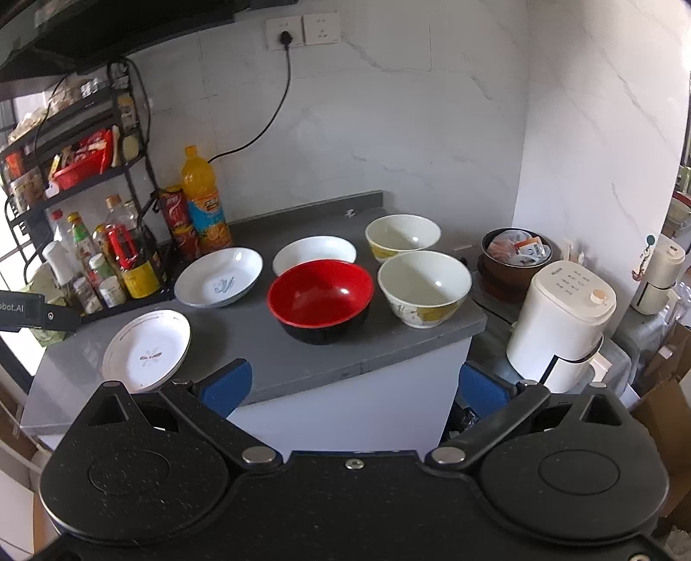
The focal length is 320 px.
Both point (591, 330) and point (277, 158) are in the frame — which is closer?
point (591, 330)

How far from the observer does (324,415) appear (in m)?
0.557

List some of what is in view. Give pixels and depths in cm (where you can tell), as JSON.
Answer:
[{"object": "white appliance", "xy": [562, 324], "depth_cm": 55.7}, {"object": "red bowl", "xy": [321, 294], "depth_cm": 57.5}, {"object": "smaller plate", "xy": [314, 254]}, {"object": "brown pot", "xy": [516, 259], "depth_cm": 87.9}, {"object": "orange juice bottle", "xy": [203, 203], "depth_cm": 67.5}, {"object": "flower-pattern plate", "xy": [147, 350], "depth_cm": 51.6}]

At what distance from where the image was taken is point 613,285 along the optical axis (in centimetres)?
74.4

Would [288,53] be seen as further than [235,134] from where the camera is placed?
No

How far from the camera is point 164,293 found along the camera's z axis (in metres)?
0.634

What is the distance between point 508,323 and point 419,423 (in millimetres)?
385

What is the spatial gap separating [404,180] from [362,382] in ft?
2.056

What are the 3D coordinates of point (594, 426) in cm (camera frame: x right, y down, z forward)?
(5.7, 3.4, 5.5)

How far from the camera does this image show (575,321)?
0.530 m

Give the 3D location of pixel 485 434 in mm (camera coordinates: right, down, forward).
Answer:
(29, 34, 62)

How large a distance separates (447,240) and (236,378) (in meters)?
1.074

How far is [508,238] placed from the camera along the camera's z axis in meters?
0.955

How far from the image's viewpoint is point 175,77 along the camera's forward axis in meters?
0.549

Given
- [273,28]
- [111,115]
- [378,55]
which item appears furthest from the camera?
[378,55]

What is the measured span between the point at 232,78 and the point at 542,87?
3.066 ft

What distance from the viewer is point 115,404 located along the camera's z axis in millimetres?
67

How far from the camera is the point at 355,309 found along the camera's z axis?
538 millimetres
